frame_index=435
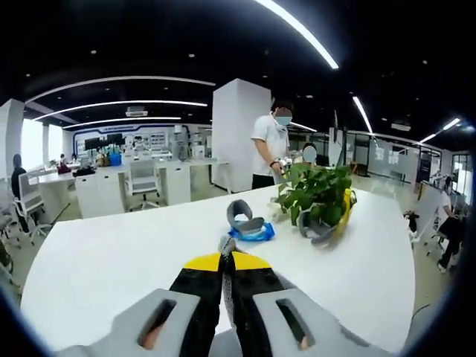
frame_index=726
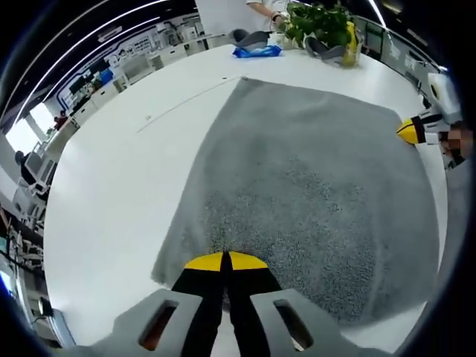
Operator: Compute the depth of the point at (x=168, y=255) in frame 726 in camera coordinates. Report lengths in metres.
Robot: From where the picture was taken, the point at (x=168, y=255) in frame 726 is about 0.12 m away.
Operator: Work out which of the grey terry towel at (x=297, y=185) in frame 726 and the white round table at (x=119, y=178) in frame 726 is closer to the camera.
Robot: Looking at the grey terry towel at (x=297, y=185) in frame 726 and the white round table at (x=119, y=178) in frame 726, the camera sits closer to the grey terry towel.
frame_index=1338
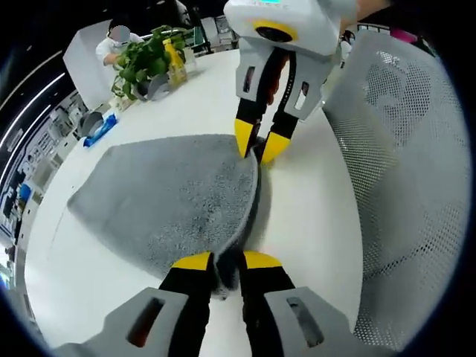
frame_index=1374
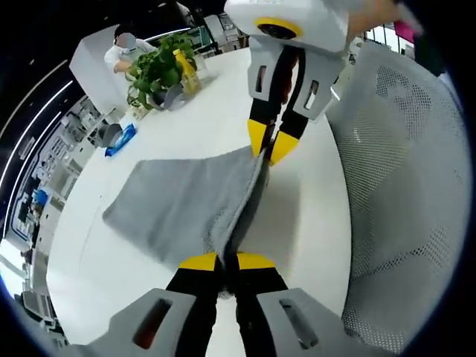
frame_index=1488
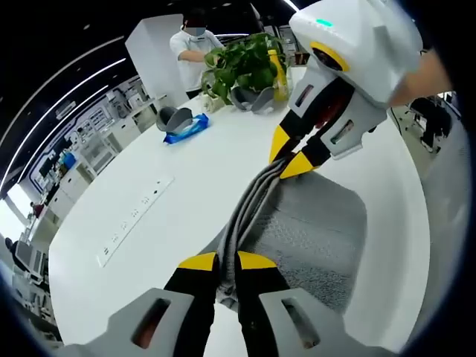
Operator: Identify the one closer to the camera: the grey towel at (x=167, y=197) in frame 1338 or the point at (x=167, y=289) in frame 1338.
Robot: Comparing the grey towel at (x=167, y=197) in frame 1338 and the point at (x=167, y=289) in frame 1338, the smaller distance from the camera belongs to the point at (x=167, y=289) in frame 1338.
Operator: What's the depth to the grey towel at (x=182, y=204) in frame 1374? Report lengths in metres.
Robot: The distance between the lens and the grey towel at (x=182, y=204) in frame 1374 is 0.24 m.
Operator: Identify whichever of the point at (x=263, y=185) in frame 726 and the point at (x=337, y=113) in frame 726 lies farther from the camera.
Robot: As for the point at (x=263, y=185) in frame 726 and the point at (x=337, y=113) in frame 726, the farther away is the point at (x=337, y=113) in frame 726.
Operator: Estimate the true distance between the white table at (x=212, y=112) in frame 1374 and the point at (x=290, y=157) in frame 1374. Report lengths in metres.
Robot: The 3D distance between the white table at (x=212, y=112) in frame 1374 and the point at (x=290, y=157) in frame 1374 comes to 0.27 m.
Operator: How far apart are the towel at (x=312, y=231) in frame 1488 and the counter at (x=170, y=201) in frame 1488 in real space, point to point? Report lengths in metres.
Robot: Going straight from the towel at (x=312, y=231) in frame 1488 to the counter at (x=170, y=201) in frame 1488 covers 0.27 m.
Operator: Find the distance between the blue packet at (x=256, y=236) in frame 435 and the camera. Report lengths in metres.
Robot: The distance from the camera to the blue packet at (x=256, y=236) in frame 435 is 0.56 m.
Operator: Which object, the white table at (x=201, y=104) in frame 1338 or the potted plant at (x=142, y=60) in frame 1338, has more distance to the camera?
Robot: Ranking the white table at (x=201, y=104) in frame 1338 and the potted plant at (x=142, y=60) in frame 1338 by depth, the farther comes out as the potted plant.
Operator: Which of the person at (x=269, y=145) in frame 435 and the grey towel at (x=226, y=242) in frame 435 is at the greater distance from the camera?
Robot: Of the person at (x=269, y=145) in frame 435 and the grey towel at (x=226, y=242) in frame 435, the one farther from the camera is the person.
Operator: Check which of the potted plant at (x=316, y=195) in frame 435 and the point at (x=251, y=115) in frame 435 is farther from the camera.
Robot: Of the potted plant at (x=316, y=195) in frame 435 and the point at (x=251, y=115) in frame 435, the one sitting further away is the point at (x=251, y=115) in frame 435.
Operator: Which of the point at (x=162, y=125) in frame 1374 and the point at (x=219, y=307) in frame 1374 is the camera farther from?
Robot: Of the point at (x=162, y=125) in frame 1374 and the point at (x=219, y=307) in frame 1374, the camera is farther from the point at (x=162, y=125) in frame 1374.
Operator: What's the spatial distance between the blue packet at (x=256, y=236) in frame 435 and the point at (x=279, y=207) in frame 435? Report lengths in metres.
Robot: The 3D distance between the blue packet at (x=256, y=236) in frame 435 and the point at (x=279, y=207) in frame 435 comes to 0.19 m.
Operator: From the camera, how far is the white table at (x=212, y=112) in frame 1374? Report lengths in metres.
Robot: Measured from the camera, the white table at (x=212, y=112) in frame 1374 is 0.40 m away.
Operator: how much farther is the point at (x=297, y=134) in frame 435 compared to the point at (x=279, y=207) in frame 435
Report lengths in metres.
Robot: From the viewpoint, the point at (x=297, y=134) in frame 435 is farther than the point at (x=279, y=207) in frame 435 by approximately 4.71 m.
